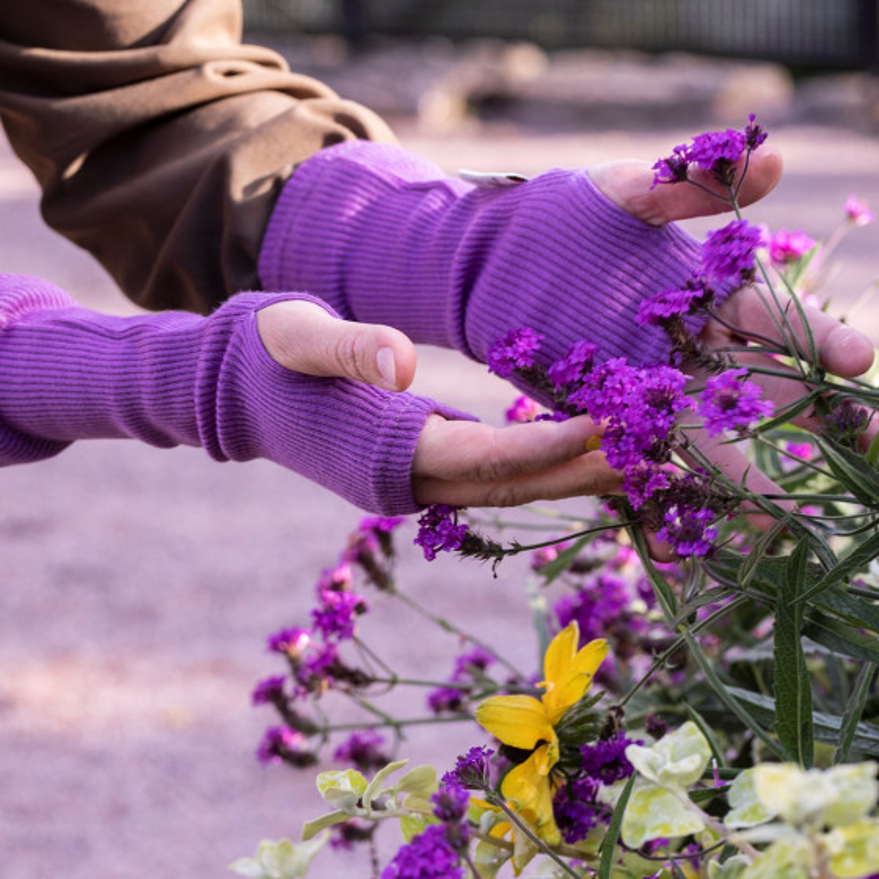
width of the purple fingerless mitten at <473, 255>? 0.076 meters or so.
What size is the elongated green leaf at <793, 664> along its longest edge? 0.078 meters.
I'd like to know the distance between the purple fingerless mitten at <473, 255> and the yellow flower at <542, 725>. Estimated: 0.273 meters.
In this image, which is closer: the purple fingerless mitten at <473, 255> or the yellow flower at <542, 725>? The yellow flower is in front.
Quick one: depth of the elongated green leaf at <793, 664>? That's 0.743 meters.
